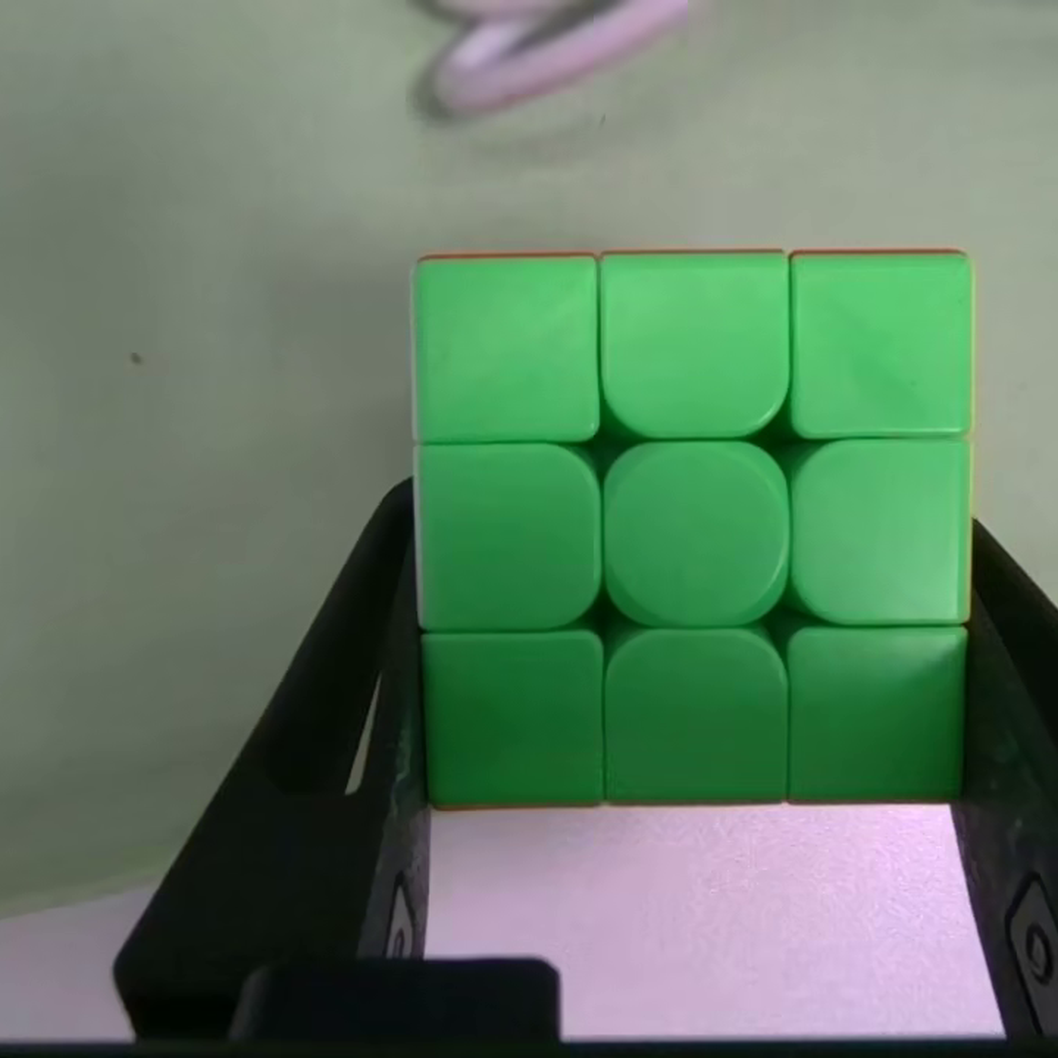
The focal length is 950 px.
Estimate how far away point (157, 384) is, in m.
0.17
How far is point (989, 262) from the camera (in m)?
0.18
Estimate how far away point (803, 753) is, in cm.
9.5
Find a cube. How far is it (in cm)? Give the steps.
Location: (512, 681)
Edges: (512, 634), (517, 804)
Apparent size = √((517 − 512)² + (804 − 634)²) = 170 px
Physical size ≈ 1.7 cm
Distance = focal length × physical size ÷ apparent size = 950 × 1.7 ÷ 170 = 9.5 cm
